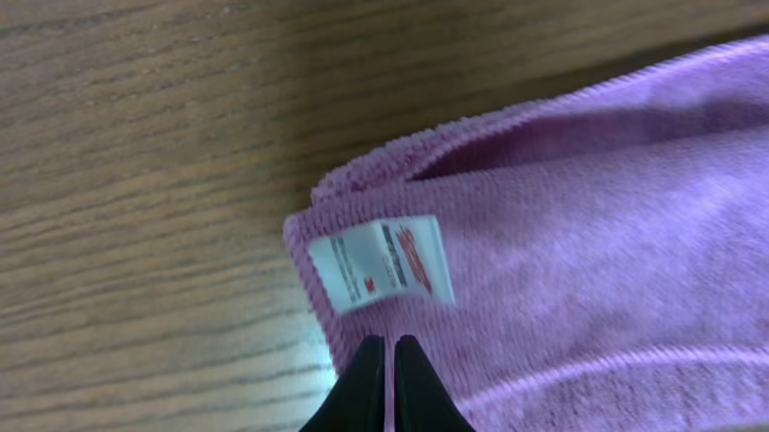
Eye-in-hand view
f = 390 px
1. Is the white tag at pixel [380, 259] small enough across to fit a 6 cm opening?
Yes
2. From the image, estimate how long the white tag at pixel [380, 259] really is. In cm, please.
3.7 cm
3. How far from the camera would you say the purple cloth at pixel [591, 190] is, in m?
0.114 m
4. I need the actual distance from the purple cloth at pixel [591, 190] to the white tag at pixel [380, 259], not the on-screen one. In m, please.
0.065 m
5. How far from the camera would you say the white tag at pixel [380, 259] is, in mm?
114 mm
